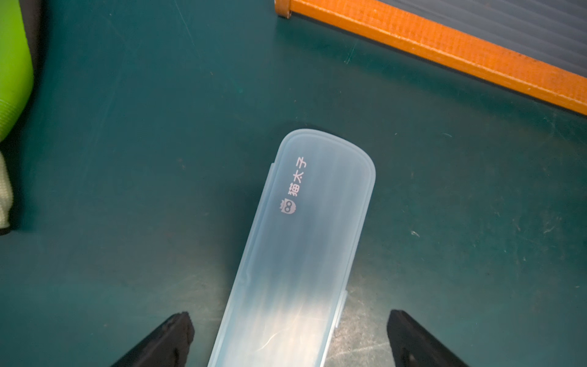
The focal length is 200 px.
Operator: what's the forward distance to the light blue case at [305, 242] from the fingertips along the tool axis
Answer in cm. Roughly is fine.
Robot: 6 centimetres
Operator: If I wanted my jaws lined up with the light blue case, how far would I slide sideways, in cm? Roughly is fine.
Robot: right: 1 centimetre
